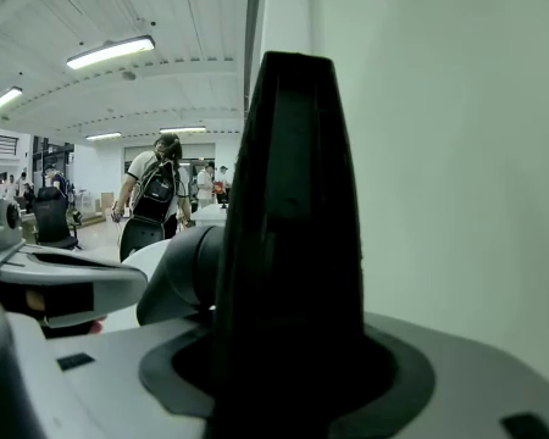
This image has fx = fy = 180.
**Estimate the camera's range to point 138,79.**
Maybe 2.1 m.

**How far are point 155,82 and point 212,70 from each other?**
It comes to 1.1 m.

**Can you tell if point 155,82 is closer to the camera than point 160,120?**
Yes.

